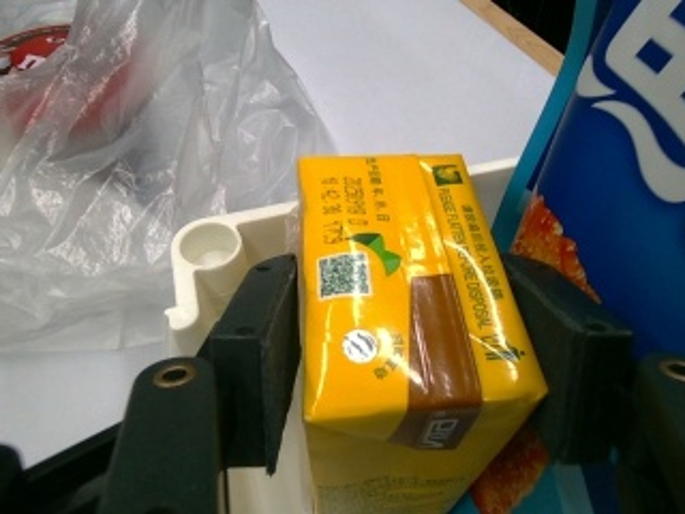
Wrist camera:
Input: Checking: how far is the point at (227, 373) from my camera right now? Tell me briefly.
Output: Around 6.8 cm.
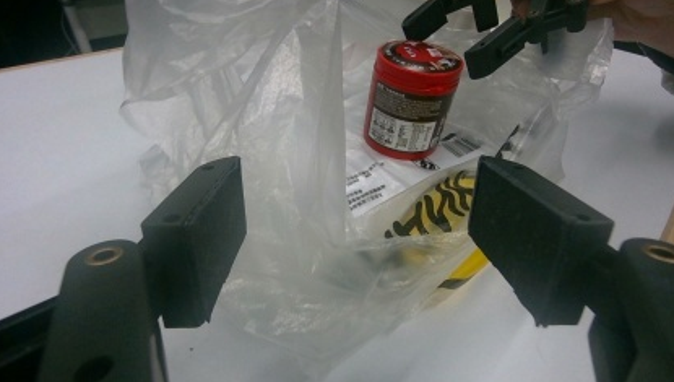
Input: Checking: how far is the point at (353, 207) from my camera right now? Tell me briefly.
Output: Around 24.2 cm.
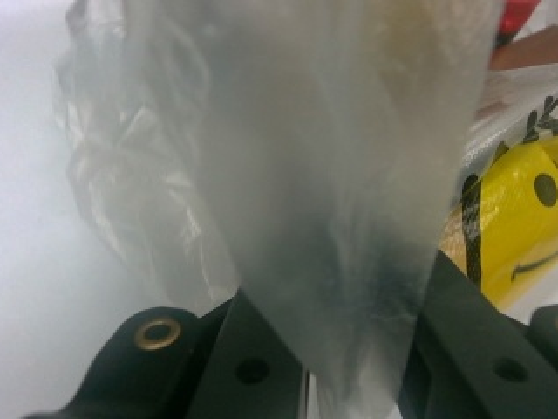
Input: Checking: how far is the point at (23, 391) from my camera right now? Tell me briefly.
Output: Around 12.4 cm.
